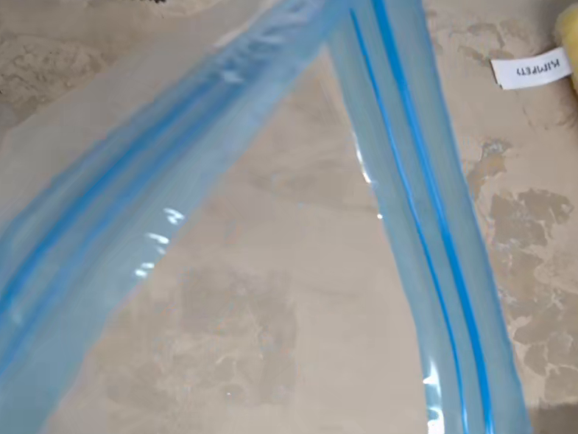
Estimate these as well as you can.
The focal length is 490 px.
What is the true 3D distance from the surface at (333, 232) to the surface at (305, 203)? No need to be exact. Reply in plain English.
=> Straight-line distance, the surface at (333, 232) to the surface at (305, 203): 26 millimeters.
Let me know the depth of the surface at (537, 24). No need to be exact. Use a full sentence.
=> Along the camera's viewing axis, the surface at (537, 24) is 438 millimeters out.
Tell me the distance from the viewpoint to the surface at (51, 82). No need to be exact. Use a full sentence.
=> The estimated depth of the surface at (51, 82) from the camera is 328 millimeters.
Depth of the surface at (305, 203) from the viewer? No need to be exact. Use a full sentence.
=> The z-distance from the camera to the surface at (305, 203) is 340 millimeters.
Could you estimate how far the surface at (333, 232) is from the camera? No need to be exact. Use a full sentence.
=> The scene depth at the surface at (333, 232) is 338 millimeters.
The surface at (314, 211) vs the surface at (104, 415): how much deeper into the scene is the first? No need to be exact. Use a full sentence.
=> The range offset of the surface at (314, 211) beyond the surface at (104, 415) is 78 millimeters.
Checking: how far is the surface at (152, 421) from my camera right now? No need to be exact. Use a full sentence.
=> In this image, the depth of the surface at (152, 421) is roughly 268 millimeters.
